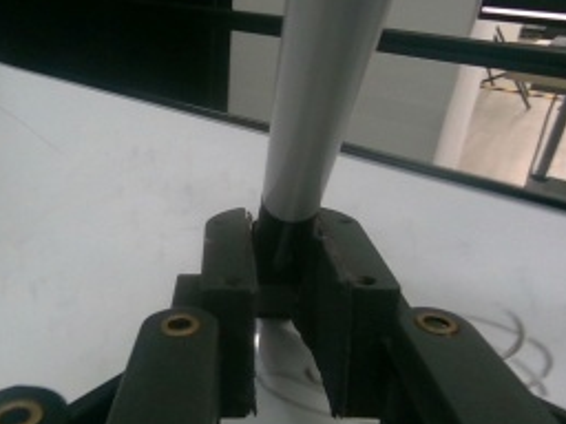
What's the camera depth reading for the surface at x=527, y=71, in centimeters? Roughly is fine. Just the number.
83
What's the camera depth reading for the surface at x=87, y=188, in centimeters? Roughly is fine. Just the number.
15
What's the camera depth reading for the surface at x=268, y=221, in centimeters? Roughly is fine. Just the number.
9
